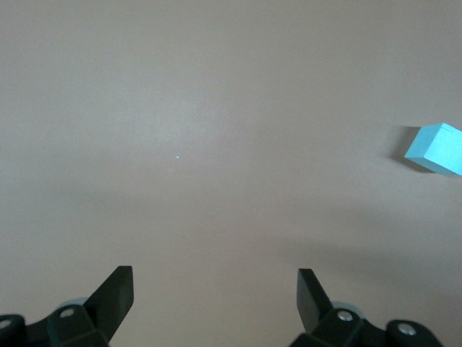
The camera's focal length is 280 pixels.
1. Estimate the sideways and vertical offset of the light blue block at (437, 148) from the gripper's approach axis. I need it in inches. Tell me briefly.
It's 12.5 inches right and 3.2 inches up.
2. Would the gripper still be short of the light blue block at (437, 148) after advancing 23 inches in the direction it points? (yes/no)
No.
